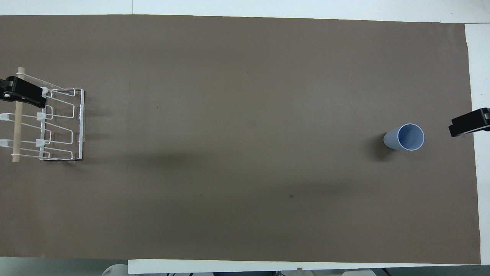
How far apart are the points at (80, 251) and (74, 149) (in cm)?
32.0
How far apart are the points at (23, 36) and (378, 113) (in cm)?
121.8
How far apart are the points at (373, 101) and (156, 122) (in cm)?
71.5
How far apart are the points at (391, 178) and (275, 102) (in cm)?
44.6
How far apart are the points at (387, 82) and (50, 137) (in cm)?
112.4
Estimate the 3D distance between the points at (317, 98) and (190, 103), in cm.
42.6
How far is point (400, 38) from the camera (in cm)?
88.5
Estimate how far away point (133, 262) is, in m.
0.817
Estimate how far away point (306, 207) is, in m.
0.836
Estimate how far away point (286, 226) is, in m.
0.827
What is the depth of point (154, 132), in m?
0.851
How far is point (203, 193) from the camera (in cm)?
83.6
